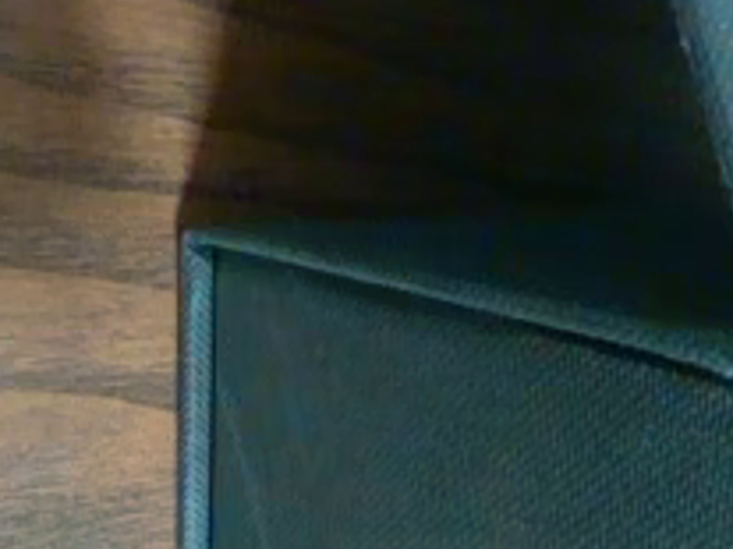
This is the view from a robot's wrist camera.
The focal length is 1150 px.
Straight-line distance, the spot at pixel column 550, row 51 to the spot at pixel column 100, row 299 (cm)? No need to be exact. Number only.

8

Is the camera closer to the spot at pixel column 440, row 341 than to the spot at pixel column 40, row 302?

Yes.

Which of these two is further from the camera: the spot at pixel column 231, row 168, the spot at pixel column 656, row 90?

spot at pixel column 656, row 90

